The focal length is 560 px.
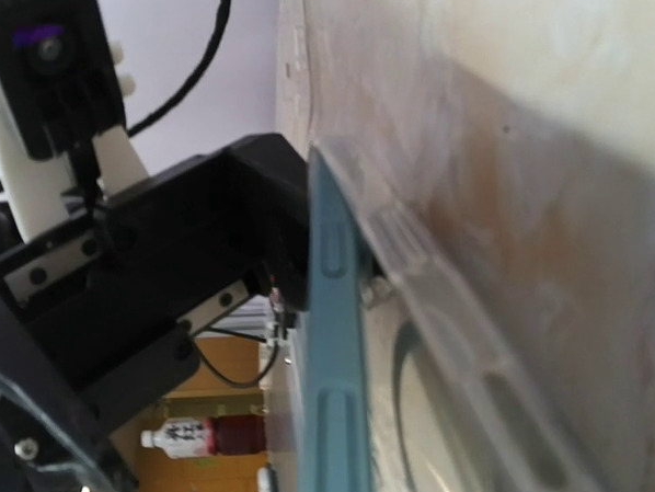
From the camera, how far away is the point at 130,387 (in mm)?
179

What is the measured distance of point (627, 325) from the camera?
71 mm

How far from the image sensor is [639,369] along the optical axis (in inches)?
2.69

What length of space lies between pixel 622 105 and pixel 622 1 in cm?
1.5

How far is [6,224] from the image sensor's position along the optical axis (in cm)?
21.9

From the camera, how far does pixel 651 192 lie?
6.6 cm

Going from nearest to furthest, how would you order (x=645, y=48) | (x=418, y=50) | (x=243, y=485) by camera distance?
(x=645, y=48) → (x=418, y=50) → (x=243, y=485)

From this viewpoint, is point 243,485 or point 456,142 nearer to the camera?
point 456,142

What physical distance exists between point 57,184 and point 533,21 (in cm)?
15.7

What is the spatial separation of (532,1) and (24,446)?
172 millimetres

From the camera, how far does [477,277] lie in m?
0.120

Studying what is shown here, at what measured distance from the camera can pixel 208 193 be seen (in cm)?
19.2

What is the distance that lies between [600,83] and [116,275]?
0.159m

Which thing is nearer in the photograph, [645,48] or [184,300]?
[645,48]

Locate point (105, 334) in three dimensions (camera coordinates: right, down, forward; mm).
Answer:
(-75, 30, 181)

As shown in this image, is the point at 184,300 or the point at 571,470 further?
the point at 184,300

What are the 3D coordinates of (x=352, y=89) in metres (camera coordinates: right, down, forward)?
(0.011, -0.068, 0.239)

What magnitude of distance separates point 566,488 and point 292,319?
41.2 cm

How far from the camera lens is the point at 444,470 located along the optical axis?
0.435 ft

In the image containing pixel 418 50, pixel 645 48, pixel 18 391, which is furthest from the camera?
pixel 418 50

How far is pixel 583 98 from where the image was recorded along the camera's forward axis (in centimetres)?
7.9

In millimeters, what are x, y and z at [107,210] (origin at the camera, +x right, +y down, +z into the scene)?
(-69, -11, 169)
